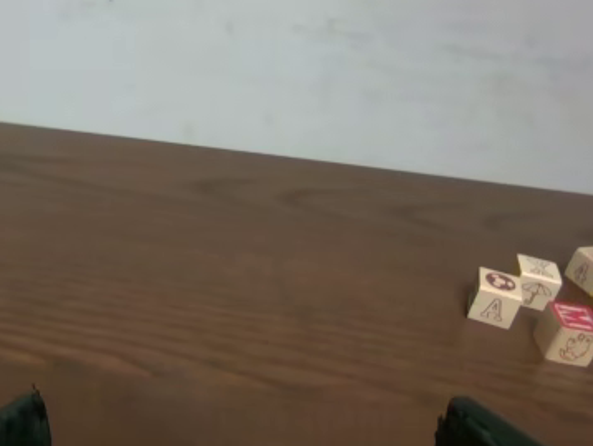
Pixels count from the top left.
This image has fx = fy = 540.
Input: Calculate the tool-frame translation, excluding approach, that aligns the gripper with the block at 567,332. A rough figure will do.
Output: right: 0.21 metres; down: 0.14 metres
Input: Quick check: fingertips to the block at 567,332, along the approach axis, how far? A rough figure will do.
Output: about 0.22 metres
